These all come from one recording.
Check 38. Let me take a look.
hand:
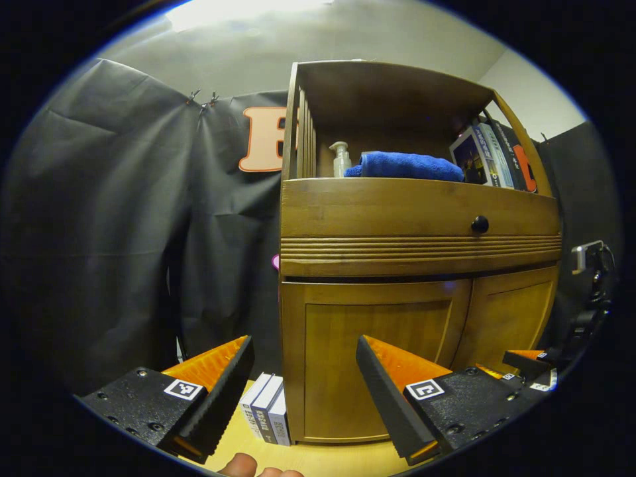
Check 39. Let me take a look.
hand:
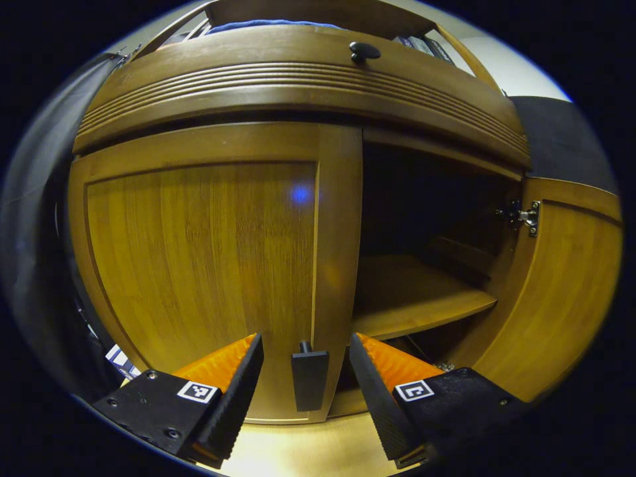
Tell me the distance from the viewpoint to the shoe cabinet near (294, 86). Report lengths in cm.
around 10.7 centimeters
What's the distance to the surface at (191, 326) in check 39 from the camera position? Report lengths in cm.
around 14.6 centimeters
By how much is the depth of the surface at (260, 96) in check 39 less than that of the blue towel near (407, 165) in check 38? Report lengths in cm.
18.9 centimeters
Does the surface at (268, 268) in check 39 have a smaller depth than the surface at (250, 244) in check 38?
yes
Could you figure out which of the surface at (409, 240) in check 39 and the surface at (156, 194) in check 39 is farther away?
the surface at (409, 240) in check 39
